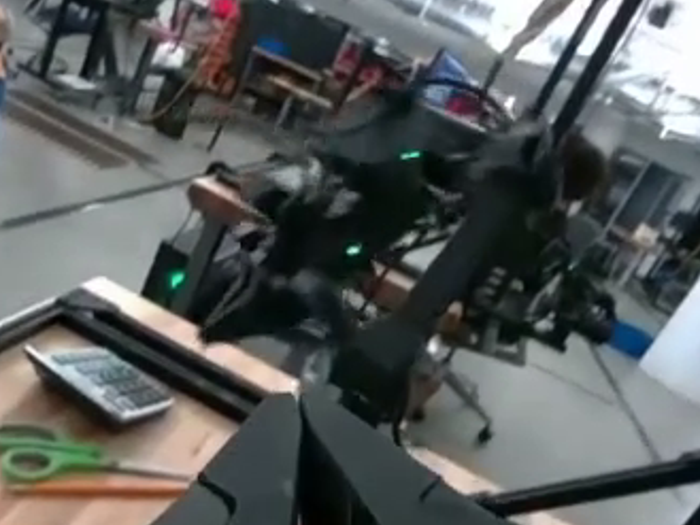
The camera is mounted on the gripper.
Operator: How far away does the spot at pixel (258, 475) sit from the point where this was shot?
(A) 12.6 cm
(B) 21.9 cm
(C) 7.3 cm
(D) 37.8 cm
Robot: C
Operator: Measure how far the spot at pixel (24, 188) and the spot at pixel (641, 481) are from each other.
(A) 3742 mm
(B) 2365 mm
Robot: A
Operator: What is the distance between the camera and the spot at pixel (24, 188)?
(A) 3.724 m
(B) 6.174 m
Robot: A
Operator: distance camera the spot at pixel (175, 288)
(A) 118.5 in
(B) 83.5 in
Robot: B
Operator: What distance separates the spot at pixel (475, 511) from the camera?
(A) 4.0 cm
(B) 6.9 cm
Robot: B
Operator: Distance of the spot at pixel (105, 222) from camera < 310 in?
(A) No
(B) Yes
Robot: B
